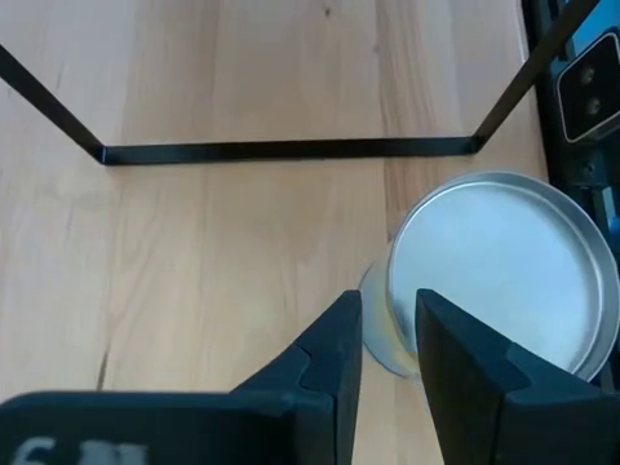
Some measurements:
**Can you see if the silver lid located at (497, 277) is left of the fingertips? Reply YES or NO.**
NO

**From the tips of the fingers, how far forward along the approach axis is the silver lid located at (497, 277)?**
0.016 m more.

